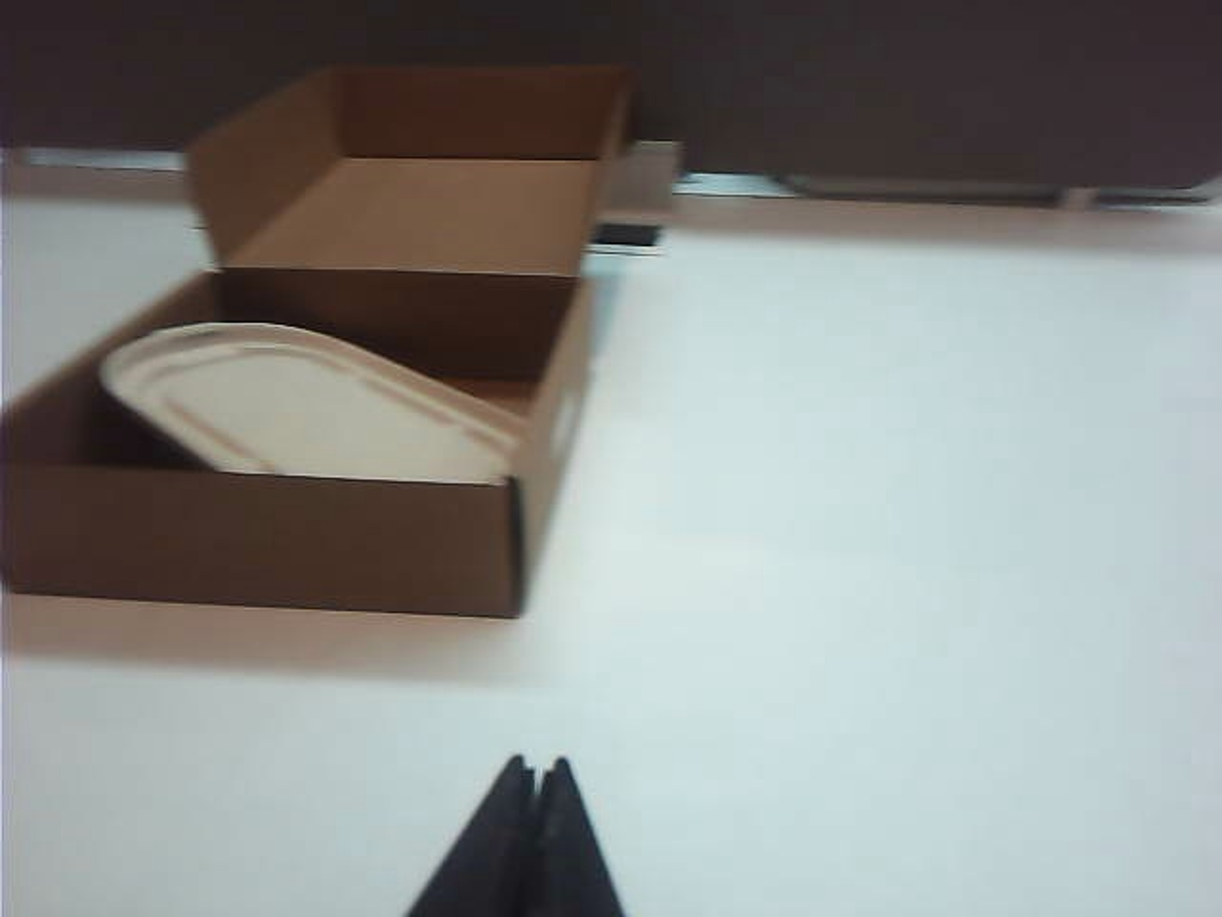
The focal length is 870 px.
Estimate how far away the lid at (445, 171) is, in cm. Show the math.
Actual size ≈ 25.0 cm
Edge pixels: (189, 171), (602, 171)
Size in the image = 602 - 189 = 413 px
Depth = focal length · actual size / size in the image = 870 · 25.0 / 413 = 52.7 cm
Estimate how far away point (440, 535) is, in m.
0.297
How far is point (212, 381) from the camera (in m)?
0.396
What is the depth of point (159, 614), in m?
0.323
